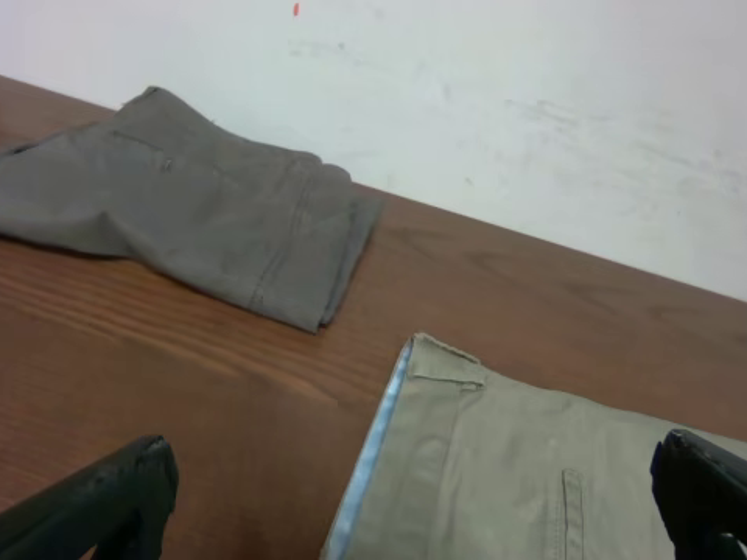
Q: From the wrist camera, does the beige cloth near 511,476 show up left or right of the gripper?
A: Right.
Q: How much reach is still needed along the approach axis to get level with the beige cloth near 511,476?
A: Roughly 0.145 meters.
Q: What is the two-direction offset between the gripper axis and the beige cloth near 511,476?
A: Right by 0.056 meters, down by 0.161 meters.
